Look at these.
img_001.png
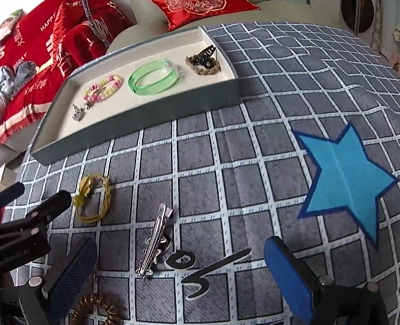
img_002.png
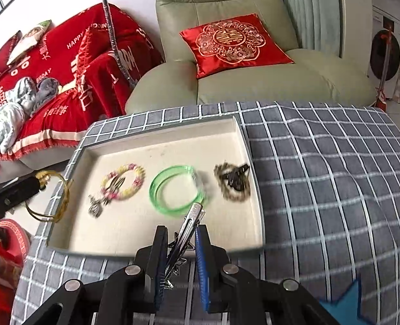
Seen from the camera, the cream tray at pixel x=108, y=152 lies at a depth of 14.1 in.
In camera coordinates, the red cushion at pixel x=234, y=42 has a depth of 29.0 in.
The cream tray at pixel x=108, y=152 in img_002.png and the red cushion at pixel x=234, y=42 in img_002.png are 27.9 in apart.
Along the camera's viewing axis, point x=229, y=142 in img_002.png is 12.6 in out.
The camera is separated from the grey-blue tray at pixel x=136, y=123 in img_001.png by 8.4 in.
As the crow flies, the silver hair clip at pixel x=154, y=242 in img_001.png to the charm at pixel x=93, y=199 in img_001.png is 3.5 in.
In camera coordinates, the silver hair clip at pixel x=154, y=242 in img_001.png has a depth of 5.6 in.
